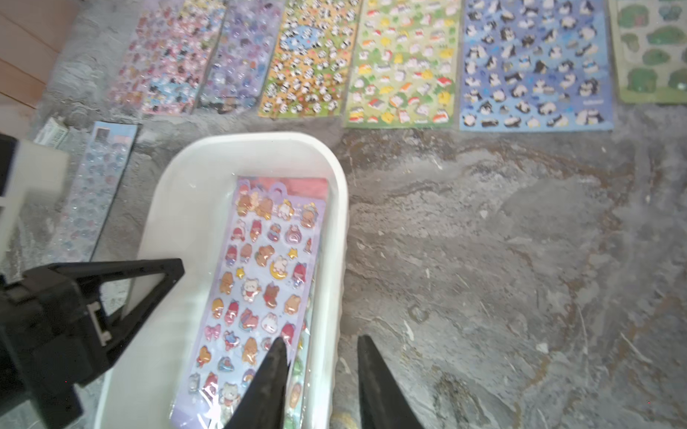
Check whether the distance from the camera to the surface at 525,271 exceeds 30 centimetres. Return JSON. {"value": false}
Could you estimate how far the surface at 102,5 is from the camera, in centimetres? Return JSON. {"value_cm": 43.9}
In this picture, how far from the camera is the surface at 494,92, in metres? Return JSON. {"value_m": 0.215}
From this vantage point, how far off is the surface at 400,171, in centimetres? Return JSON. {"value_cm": 22.1}
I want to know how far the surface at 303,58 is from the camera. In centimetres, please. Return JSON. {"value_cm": 27.7}
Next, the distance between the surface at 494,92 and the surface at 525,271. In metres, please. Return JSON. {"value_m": 0.135}
